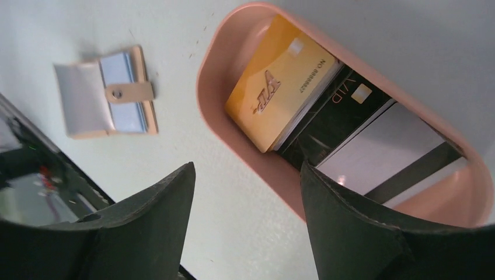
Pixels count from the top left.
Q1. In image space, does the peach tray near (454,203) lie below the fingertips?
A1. yes

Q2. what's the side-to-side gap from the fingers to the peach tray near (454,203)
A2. right by 12.7 cm

